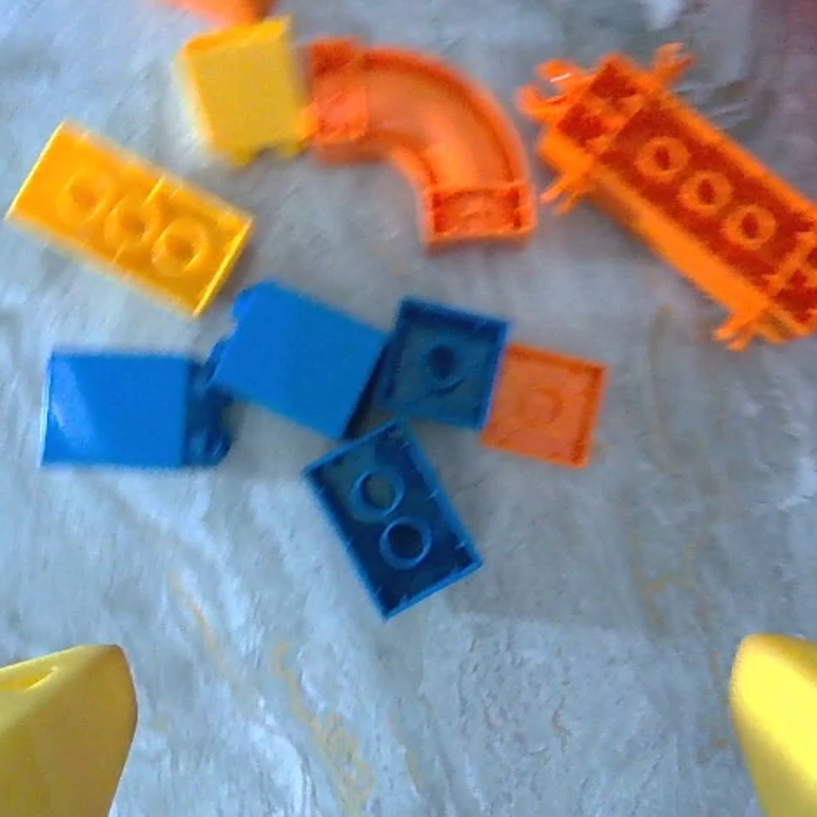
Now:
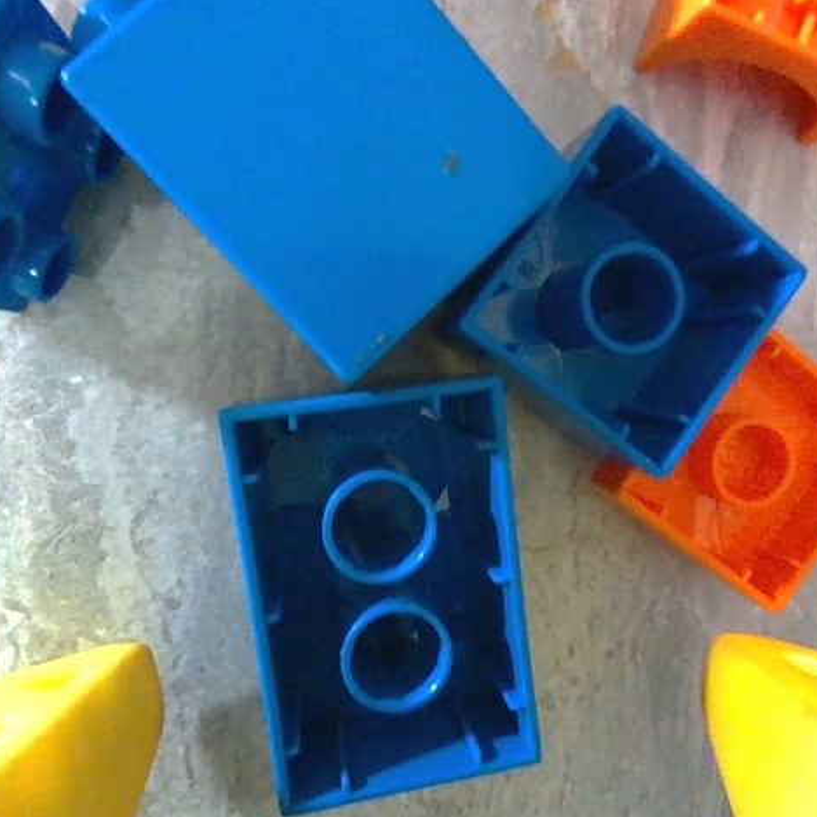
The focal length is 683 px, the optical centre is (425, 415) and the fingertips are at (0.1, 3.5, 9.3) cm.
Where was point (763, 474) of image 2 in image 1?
[552, 408]
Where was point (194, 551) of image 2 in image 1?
[317, 540]
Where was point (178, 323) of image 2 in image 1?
[277, 448]
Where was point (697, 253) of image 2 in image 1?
[474, 329]
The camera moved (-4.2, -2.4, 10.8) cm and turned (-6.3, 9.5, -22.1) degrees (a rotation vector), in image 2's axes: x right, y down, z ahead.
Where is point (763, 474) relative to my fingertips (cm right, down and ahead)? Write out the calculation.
Same point in image 1: (552, 408)
Lens distortion: small
Corrected for the turn = (552, 408) rotated by (6.3, -9.5, 22.1) degrees = (448, 361)
Parallax in x = 448 − 763 = -315 px
Pixels from centre = 448 − 425 = 23 px
Depth = (focal length × move right − pixels from centre × move ahead) ÷ parallax = (683 × (-4.2) − 23 × 10.8) ÷ (-315) = (-2868.6 − 248.4) ÷ (-315) = -3117 ÷ (-315) = 9.9 cm
Right of the camera = (x − centre x) × depth ÷ focal length = (763 − 425) × 9.9 ÷ 683 = 4.9 cm
Down from the camera = (y − centre y) × depth ÷ focal length = (474 − 415) × 9.9 ÷ 683 = 0.9 cm
From the fingertips = (right, down, depth) − fingertips = (4.9, 0.9, 9.9) − (0.1, 3.5, 9.3) = (4.8, -2.6, 0.6) cm
Would closing now pinch that exact spot? no
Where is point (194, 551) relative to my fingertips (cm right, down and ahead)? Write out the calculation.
Same point in image 1: (317, 540)
Lens distortion: small
Corrected for the turn = (317, 540) rotated by (6.3, -9.5, 22.1) degrees = (174, 396)
Parallax in y = 396 − 551 = -155 px
Pixels from centre = 396 − 415 = -19 px
Depth = (focal length × move down − pixels from centre × move ahead) ÷ parallax = (683 × (-2.4) − (-19) × 10.8) ÷ (-155) = (-1639.2 − (-205.2)) ÷ (-155) = -1434 ÷ (-155) = 9.3 cm
Right of the camera = (x − centre x) × depth ÷ focal length = (194 − 425) × 9.3 ÷ 683 = -3.1 cm
Down from the camera = (y − centre y) × depth ÷ focal length = (551 − 415) × 9.3 ÷ 683 = 1.9 cm
From the fingertips = (right, down, depth) − fingertips = (-3.1, 1.9, 9.3) − (0.1, 3.5, 9.3) = (-3.2, -1.6, 0.0) cm
Would closing now pinch that exact spot? maybe
